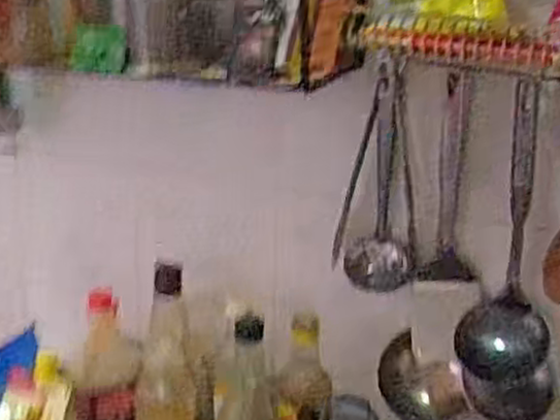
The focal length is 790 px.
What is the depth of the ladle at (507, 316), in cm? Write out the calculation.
Opposite edges: (518, 80), (516, 379)
True span ≈ 32.2 cm
Apparent span = sqrt((518 - 516)^2 + (379 - 80)^2) = 299 px
Depth = focal length * true span / apparent span = 790 * 32.2 / 299 = 85.1 cm
